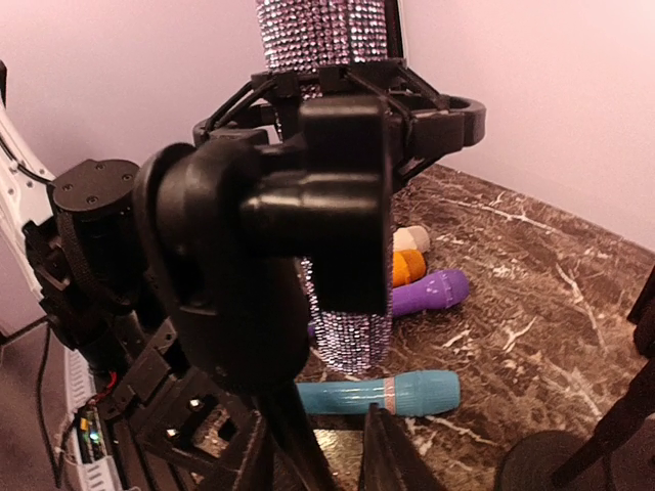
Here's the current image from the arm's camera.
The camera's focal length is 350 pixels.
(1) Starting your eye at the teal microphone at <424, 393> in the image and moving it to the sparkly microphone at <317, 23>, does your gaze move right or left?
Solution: left
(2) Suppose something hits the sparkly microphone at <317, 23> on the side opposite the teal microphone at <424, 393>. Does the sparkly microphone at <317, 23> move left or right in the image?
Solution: right
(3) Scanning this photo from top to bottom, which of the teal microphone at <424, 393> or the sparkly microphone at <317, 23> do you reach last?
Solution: the teal microphone
